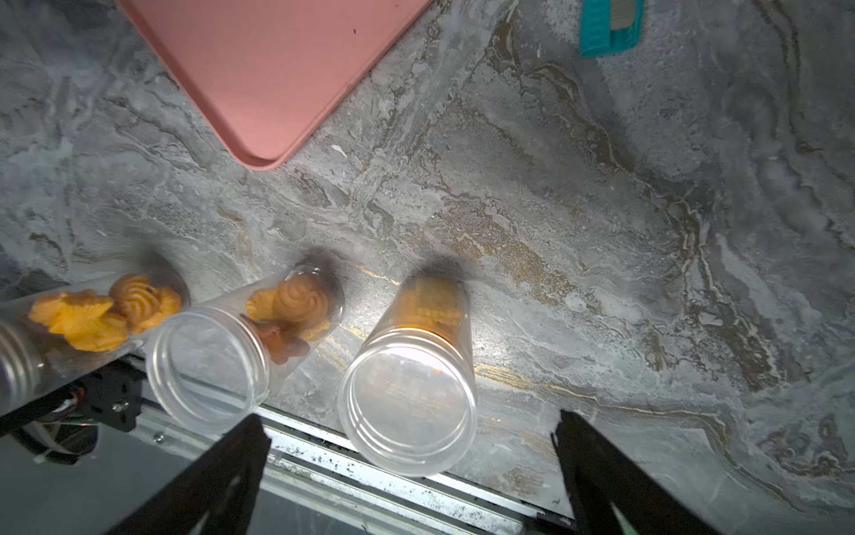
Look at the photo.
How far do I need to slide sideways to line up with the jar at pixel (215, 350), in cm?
left by 10.3 cm
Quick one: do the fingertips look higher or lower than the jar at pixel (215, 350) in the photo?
lower
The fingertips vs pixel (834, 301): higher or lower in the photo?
lower
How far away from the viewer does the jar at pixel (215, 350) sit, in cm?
15.3 cm
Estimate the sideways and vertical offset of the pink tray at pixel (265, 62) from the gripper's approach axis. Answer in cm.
left by 12.1 cm and up by 11.4 cm
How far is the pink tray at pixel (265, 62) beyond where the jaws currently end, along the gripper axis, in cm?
21.6 cm
